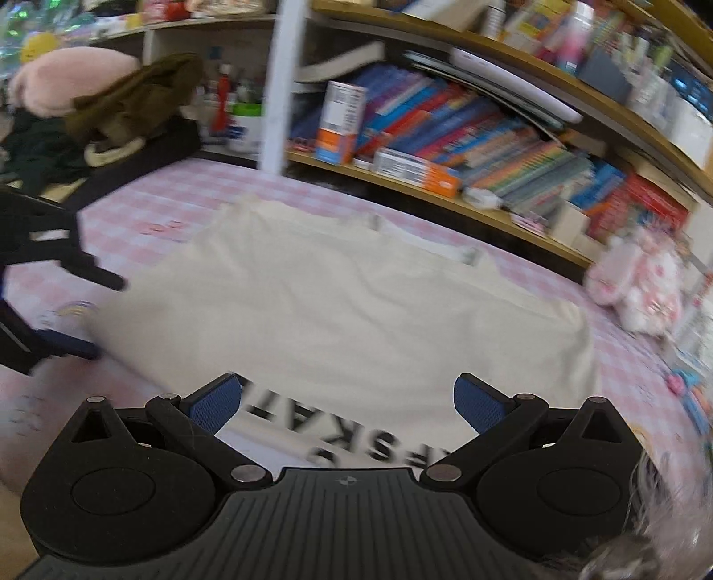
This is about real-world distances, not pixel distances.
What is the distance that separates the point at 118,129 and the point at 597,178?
85.0 cm

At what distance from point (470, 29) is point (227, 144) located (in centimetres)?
51.3

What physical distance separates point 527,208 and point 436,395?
1.487 feet

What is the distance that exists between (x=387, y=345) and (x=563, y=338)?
0.249 m

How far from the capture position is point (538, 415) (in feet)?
0.236

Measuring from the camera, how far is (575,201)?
0.496m

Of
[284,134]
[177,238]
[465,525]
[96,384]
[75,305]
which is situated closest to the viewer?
[465,525]

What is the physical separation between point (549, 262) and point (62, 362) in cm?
70.2

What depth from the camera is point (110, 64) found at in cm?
43.8

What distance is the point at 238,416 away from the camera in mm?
212

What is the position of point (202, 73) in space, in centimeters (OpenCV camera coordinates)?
(-25.1, -39.9, 45.2)

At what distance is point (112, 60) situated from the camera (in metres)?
0.441

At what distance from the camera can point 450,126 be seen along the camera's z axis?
50.3cm

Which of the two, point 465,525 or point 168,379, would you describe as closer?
point 465,525

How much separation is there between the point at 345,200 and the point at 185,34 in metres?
0.649

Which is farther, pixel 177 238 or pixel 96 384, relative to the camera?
pixel 177 238

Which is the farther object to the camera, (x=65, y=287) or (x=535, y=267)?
(x=535, y=267)

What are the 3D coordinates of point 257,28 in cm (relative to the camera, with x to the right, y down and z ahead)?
(-21.1, -66.0, 59.4)

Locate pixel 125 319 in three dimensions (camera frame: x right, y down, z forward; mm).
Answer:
(-194, 19, 250)

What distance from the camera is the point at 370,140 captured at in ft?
1.823

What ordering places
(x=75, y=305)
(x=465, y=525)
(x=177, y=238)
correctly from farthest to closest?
1. (x=177, y=238)
2. (x=75, y=305)
3. (x=465, y=525)

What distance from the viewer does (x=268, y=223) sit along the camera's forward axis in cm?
41.6

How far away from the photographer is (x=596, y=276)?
1.457 ft
